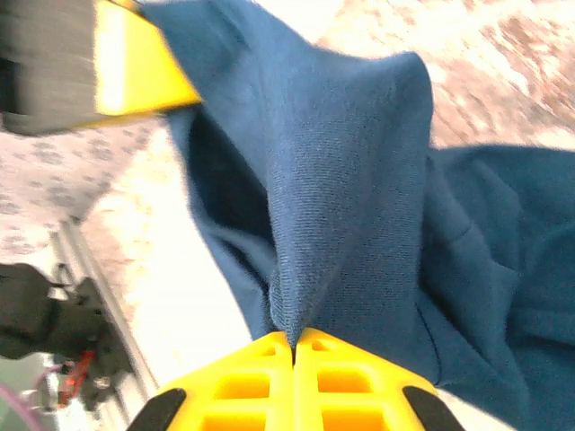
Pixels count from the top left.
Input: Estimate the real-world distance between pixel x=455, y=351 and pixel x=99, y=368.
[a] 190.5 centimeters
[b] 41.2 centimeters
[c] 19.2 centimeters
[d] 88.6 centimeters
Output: [b]
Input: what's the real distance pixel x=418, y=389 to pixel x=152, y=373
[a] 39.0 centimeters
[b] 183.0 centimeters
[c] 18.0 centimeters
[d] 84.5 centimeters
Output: [a]
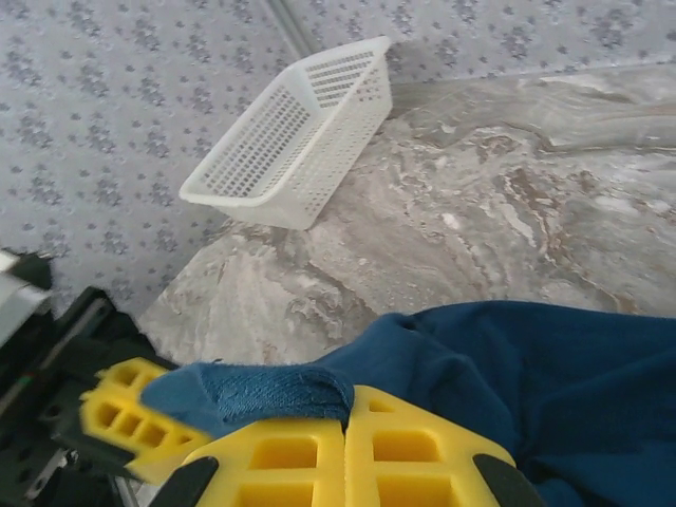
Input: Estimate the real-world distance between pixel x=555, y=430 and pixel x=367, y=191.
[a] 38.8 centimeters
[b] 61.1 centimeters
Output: [a]
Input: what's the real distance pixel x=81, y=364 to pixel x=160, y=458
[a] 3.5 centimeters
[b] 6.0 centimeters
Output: [b]
